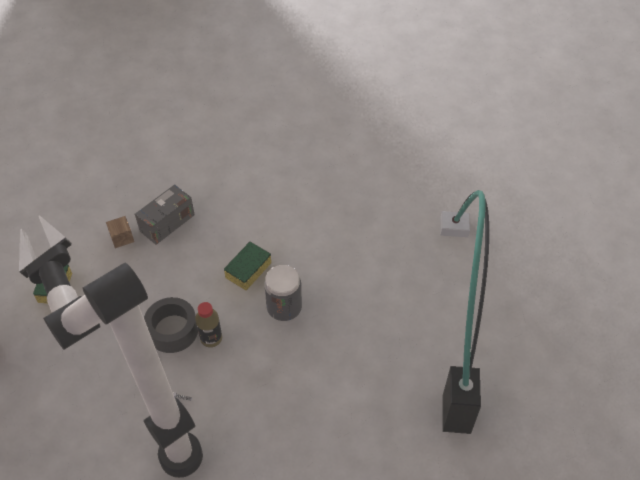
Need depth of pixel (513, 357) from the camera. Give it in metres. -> Approximately 1.70 meters.
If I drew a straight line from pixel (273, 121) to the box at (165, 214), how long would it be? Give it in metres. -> Straight line: 0.44 meters.
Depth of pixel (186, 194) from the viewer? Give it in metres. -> Somewhere near 1.88 meters.
